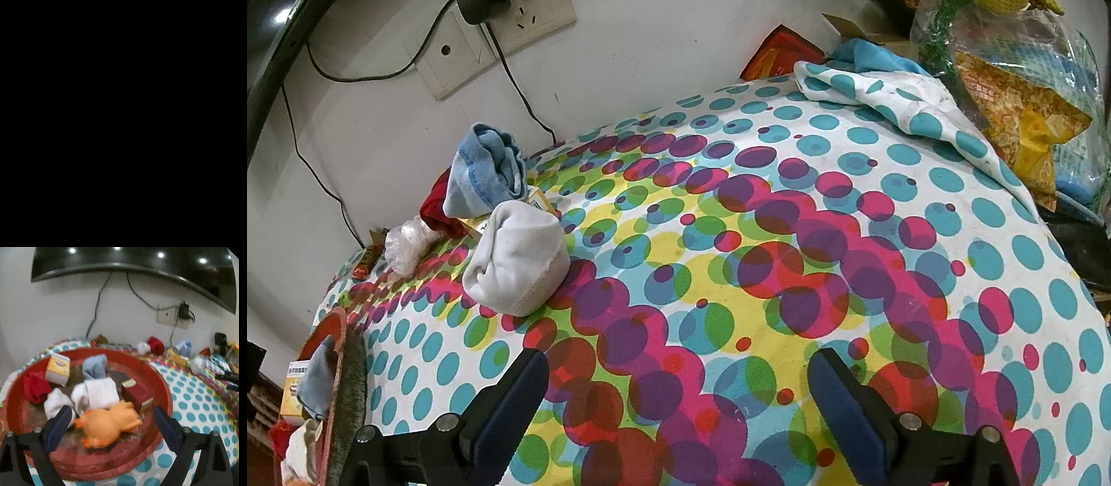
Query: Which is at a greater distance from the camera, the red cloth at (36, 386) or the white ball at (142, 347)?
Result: the white ball
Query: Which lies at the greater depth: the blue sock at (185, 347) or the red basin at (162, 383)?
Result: the blue sock
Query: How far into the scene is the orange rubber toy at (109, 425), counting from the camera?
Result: 12.0 centimetres
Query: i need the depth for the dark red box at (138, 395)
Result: 19.0 centimetres
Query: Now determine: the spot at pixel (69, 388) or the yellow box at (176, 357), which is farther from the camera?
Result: the yellow box at (176, 357)
